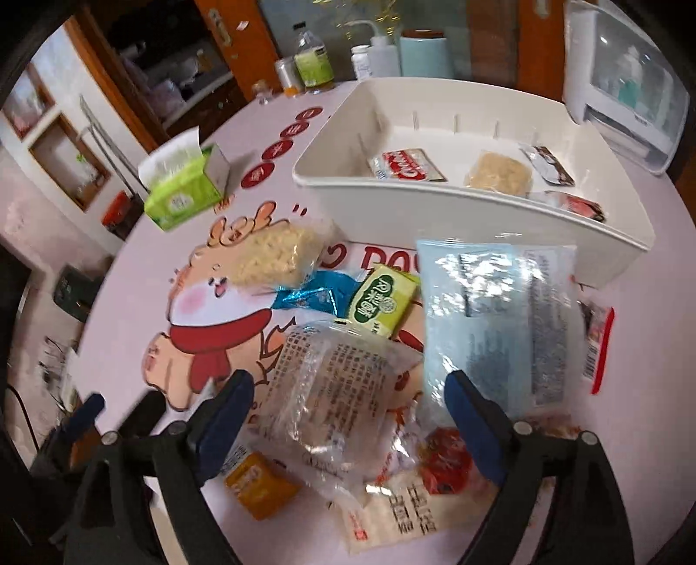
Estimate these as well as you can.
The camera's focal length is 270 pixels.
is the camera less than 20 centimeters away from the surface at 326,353 Yes
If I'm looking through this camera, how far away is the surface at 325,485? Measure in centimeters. About 14.4 centimeters
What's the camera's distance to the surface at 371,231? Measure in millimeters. About 226 millimeters
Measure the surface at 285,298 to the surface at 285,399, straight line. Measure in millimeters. About 95 millimeters
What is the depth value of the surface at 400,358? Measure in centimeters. About 17.4 centimeters
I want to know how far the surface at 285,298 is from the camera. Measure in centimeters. About 22.8 centimeters
